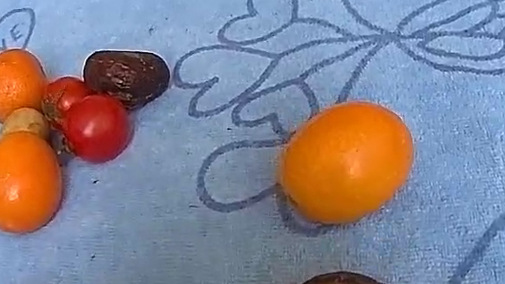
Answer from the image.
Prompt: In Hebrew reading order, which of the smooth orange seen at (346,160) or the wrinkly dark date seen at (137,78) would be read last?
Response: The wrinkly dark date.

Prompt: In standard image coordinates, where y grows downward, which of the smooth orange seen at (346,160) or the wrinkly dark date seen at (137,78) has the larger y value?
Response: The smooth orange.

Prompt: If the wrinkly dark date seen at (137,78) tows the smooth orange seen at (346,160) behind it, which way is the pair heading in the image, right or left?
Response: Left.

